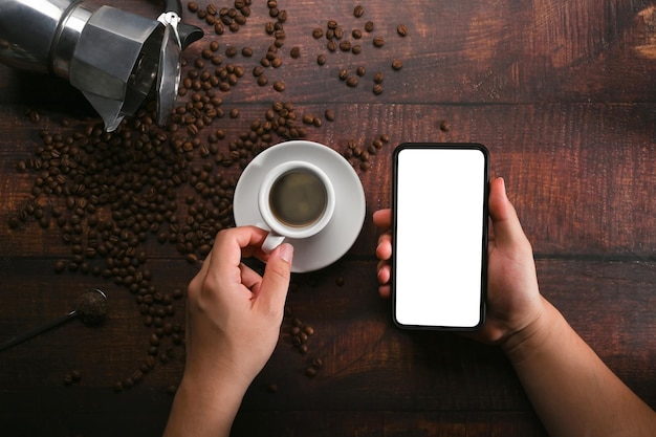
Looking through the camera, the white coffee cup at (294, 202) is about 834 mm away.
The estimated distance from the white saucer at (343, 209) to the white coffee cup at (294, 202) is 42 mm.
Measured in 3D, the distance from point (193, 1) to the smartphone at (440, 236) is 321 mm.
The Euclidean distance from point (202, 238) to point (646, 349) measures 413 mm.
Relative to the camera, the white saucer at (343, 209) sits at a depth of 836 mm.
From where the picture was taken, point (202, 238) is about 874 mm away.
